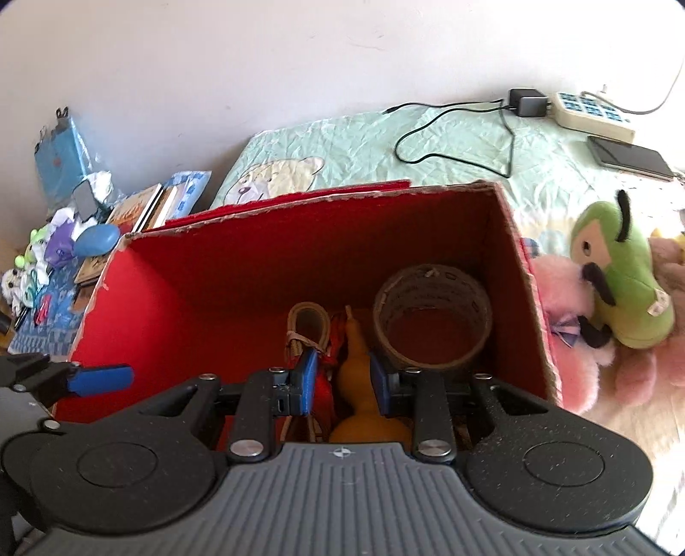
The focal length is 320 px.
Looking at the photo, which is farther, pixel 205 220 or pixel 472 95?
pixel 472 95

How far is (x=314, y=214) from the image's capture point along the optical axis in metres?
0.202

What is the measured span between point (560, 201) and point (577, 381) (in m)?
0.244

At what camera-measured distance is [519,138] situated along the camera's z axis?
0.402m

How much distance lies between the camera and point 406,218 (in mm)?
199

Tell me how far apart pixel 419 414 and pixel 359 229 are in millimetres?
155

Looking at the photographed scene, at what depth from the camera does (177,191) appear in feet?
1.765

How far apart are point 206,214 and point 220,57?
443mm

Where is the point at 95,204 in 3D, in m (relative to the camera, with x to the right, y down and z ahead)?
(-0.543, -0.159, 0.529)

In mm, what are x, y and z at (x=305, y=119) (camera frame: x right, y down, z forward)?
(-73, -302, 560)

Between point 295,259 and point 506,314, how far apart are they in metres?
0.154

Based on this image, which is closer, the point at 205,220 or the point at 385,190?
the point at 385,190

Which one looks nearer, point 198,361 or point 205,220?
point 205,220

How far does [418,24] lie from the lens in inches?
15.34

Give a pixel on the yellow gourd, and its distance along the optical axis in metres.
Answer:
[357,393], 0.210 metres

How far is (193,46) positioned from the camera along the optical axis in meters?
0.425

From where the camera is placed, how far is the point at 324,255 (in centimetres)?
23.5

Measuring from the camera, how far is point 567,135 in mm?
387
